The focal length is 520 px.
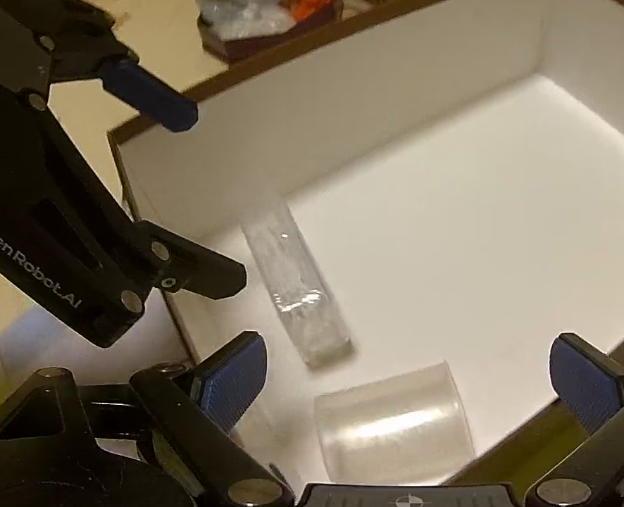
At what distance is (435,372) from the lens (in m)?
0.275

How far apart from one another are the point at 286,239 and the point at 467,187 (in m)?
0.142

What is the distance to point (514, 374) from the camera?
268mm

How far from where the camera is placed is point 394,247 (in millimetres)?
335

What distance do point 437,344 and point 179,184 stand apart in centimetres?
18.3

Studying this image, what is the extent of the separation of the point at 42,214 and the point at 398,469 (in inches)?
7.99

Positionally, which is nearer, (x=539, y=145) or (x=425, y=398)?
(x=425, y=398)

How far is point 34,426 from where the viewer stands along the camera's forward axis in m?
0.078

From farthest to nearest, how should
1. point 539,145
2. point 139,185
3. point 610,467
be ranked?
point 539,145, point 139,185, point 610,467

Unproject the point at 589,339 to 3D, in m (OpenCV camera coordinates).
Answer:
(0.156, 0.052, 0.269)

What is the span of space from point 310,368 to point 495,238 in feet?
0.466

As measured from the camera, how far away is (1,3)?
15.5cm

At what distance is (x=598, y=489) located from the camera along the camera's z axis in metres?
0.055

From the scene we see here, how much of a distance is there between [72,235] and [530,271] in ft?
0.861

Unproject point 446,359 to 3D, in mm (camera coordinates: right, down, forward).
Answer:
(73, 60, 283)

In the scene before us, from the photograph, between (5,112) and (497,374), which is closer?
(5,112)

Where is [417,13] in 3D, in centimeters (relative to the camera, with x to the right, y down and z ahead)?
(6.6, -15.9, 31.9)

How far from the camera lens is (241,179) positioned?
0.348 m

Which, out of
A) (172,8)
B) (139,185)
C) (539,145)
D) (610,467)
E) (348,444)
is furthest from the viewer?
(172,8)

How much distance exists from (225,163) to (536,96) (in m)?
0.258

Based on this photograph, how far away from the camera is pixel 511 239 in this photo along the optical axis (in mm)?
320

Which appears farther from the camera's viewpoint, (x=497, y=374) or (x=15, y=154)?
(x=497, y=374)

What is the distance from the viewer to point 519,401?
25.8cm
